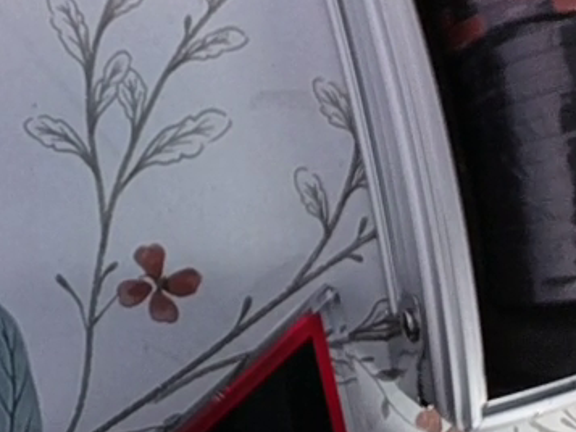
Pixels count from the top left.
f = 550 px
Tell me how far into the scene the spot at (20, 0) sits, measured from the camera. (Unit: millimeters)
Close to 96 mm.

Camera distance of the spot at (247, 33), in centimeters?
Around 10.1 cm.

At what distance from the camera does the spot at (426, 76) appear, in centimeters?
That's 7.0 cm.

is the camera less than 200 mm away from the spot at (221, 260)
yes

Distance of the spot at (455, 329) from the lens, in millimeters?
I'd estimate 68 mm.

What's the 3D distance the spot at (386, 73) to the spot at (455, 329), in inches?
Roughly 1.4 in.

